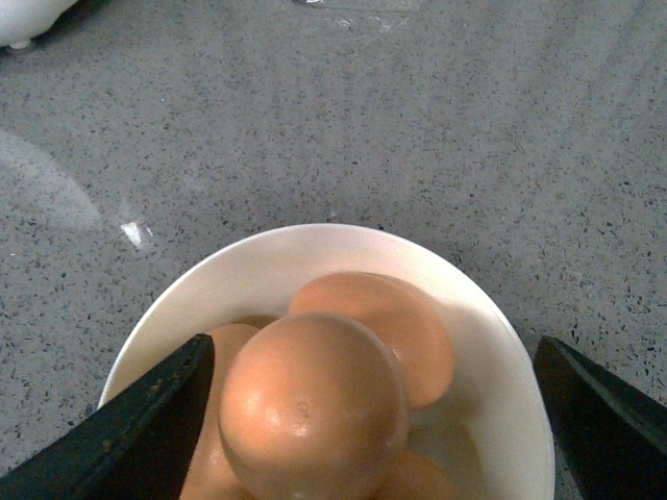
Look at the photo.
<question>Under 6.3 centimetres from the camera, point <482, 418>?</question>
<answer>No</answer>
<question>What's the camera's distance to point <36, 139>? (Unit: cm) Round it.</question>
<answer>23 centimetres</answer>
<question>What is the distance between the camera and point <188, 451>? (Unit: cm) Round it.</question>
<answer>9 centimetres</answer>
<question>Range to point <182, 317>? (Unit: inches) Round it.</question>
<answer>5 inches</answer>
